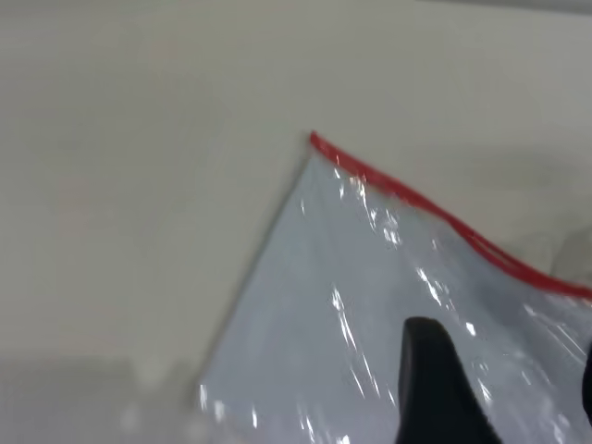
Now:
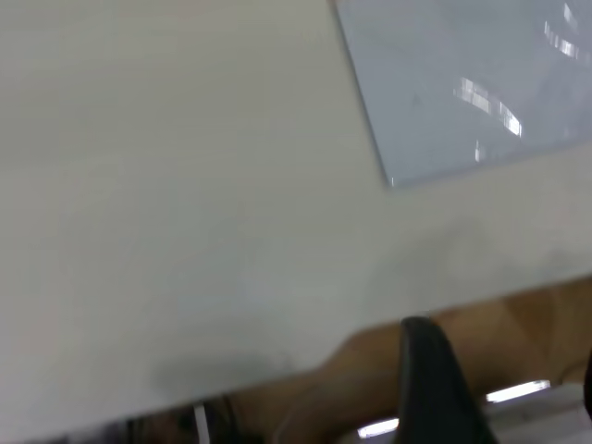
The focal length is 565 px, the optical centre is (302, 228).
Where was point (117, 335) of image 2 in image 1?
out of view
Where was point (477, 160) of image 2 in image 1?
out of view
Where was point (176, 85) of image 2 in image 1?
[90, 352]
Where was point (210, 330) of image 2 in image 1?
out of view
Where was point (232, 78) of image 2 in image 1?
[173, 345]
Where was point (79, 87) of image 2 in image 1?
out of view
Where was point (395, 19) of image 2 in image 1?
[382, 282]
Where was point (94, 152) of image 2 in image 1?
out of view
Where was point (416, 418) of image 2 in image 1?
on the gripper
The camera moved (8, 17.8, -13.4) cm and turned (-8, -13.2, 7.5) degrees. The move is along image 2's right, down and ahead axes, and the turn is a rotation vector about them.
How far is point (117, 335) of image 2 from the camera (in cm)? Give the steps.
Same point in image 1: out of view, so can't triangulate
Depth ≈ 49.9 cm
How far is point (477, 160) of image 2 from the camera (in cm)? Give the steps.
Same point in image 1: out of view, so can't triangulate
Depth ≈ 56.4 cm
